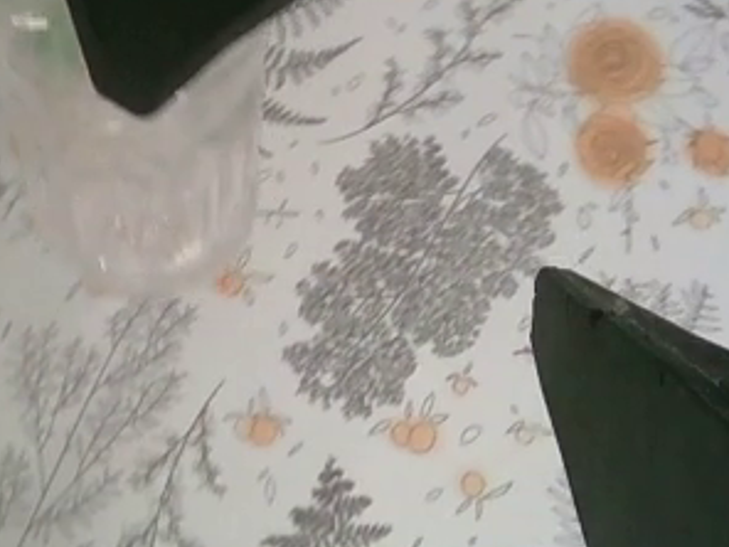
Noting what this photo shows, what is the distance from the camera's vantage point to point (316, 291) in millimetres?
397

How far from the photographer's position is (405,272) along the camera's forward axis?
39.7 cm

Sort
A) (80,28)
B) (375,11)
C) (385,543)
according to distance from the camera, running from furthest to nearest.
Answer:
1. (375,11)
2. (385,543)
3. (80,28)

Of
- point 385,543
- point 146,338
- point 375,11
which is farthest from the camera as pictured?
point 375,11

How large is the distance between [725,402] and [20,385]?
1.128ft

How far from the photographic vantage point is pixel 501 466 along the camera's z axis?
1.223ft

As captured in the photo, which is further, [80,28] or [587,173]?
[587,173]

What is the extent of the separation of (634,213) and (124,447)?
0.222 meters

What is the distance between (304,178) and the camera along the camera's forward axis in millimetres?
412

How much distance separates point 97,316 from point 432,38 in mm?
190

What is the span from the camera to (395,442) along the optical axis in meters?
0.377

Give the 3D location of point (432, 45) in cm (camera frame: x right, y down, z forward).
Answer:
(3.0, -10.1, 42.8)

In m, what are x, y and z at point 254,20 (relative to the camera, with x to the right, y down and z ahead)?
(-0.017, -0.040, 0.151)

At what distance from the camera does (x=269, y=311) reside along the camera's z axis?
39.5cm

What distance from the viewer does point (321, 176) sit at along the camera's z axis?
1.352 feet

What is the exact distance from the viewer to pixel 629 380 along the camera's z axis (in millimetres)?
115

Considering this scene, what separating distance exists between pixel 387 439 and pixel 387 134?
0.128 m

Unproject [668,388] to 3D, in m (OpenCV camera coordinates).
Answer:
(0.030, 0.011, 0.104)

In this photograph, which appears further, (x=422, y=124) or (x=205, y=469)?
(x=422, y=124)

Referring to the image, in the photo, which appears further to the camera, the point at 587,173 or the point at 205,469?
the point at 587,173

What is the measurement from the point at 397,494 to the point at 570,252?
0.115m

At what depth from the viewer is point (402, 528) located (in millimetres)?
368

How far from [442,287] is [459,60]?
104 millimetres
